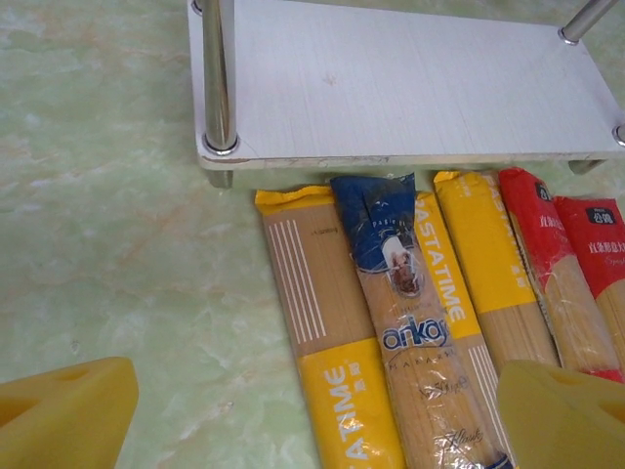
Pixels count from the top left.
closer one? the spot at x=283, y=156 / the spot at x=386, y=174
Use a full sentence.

Depth-wise, of the spot at x=283, y=156 and the spot at x=386, y=174, the nearer is the spot at x=283, y=156.

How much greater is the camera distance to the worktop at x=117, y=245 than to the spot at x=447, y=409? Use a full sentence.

With the spot at x=447, y=409 set to zero depth, the worktop at x=117, y=245 sits at 1.8 inches.

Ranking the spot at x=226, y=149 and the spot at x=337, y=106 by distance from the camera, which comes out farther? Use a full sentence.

Ranking the spot at x=226, y=149 and the spot at x=337, y=106 by depth, the farther comes out as the spot at x=337, y=106.

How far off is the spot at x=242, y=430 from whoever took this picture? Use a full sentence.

The camera is separated from the spot at x=242, y=430 by 11.8 inches.

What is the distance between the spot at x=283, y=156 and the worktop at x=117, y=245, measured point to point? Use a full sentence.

From the spot at x=283, y=156 to the worktop at x=117, y=245 it is 6.5 inches.

